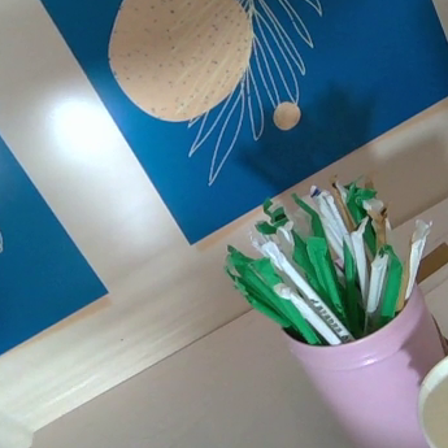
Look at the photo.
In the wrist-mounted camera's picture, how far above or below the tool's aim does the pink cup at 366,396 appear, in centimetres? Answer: down 23.6
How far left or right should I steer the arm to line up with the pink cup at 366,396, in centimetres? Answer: right 12.2
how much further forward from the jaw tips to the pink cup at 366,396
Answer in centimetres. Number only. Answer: 18.5
